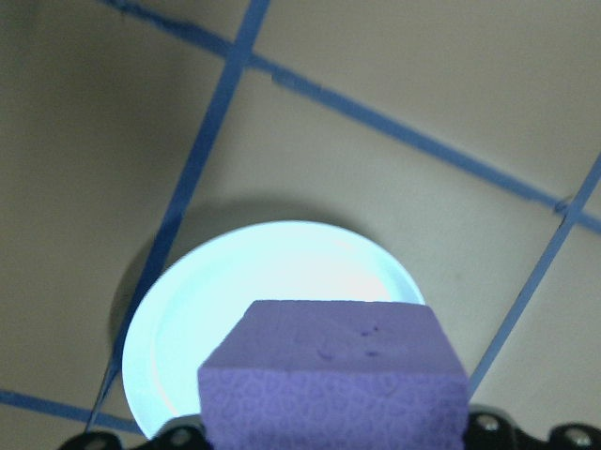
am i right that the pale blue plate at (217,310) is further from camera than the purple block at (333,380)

Yes

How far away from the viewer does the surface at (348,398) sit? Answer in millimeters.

Roughly 107 millimeters

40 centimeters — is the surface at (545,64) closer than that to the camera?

Yes

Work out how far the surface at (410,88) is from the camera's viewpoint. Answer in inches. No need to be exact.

Roughly 10 inches

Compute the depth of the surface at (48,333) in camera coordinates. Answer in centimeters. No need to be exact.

Roughly 28 centimeters

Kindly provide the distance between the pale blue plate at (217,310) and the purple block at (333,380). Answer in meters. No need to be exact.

Roughly 0.19 meters

